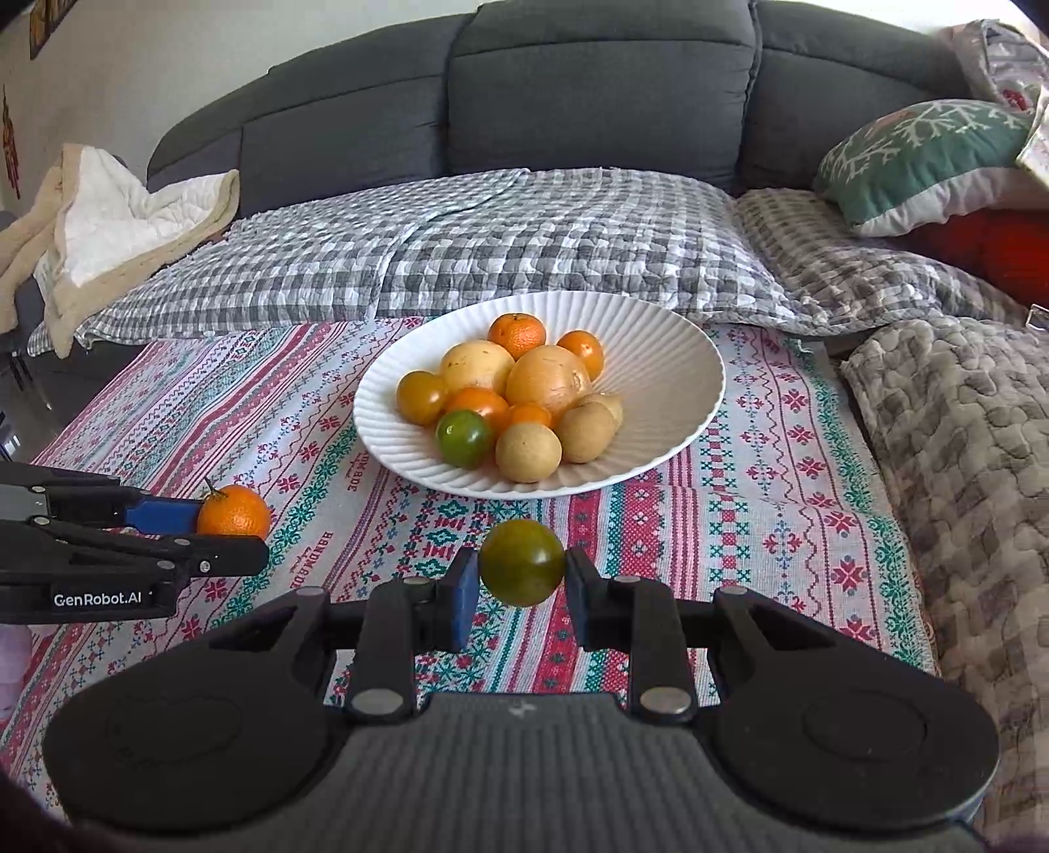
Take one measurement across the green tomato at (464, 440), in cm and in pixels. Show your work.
Actual size ~ 2.7 cm
Edge pixels: (464, 409), (464, 468)
Apparent size = 468 - 409 = 59 px
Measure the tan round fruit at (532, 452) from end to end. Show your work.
Actual size ~ 2.7 cm
Edge pixels: (495, 452), (561, 452)
Apparent size = 561 - 495 = 66 px
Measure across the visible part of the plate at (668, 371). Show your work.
Actual size ~ 20.1 cm
Edge pixels: (354, 412), (724, 378)
Apparent size = sqrt((724 - 354)**2 + (412 - 378)**2) = 372 px
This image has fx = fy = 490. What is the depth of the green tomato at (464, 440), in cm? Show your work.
Distance from the camera = focal length * actual size / apparent size = 490 * 2.7 / 59 = 22.4 cm
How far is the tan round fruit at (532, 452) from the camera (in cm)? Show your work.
Distance from the camera = focal length * actual size / apparent size = 490 * 2.7 / 66 = 20.0 cm
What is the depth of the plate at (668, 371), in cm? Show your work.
Distance from the camera = focal length * actual size / apparent size = 490 * 20.1 / 372 = 26.5 cm
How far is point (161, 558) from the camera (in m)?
0.140
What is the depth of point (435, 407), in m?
0.260
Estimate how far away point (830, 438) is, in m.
0.251
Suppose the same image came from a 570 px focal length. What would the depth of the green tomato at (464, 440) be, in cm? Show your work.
Distance from the camera = focal length * actual size / apparent size = 570 * 2.7 / 59 = 26.1 cm
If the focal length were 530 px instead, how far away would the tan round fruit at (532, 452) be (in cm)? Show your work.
Distance from the camera = focal length * actual size / apparent size = 530 * 2.7 / 66 = 21.7 cm
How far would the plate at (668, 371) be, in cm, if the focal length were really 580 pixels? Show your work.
Distance from the camera = focal length * actual size / apparent size = 580 * 20.1 / 372 = 31.3 cm
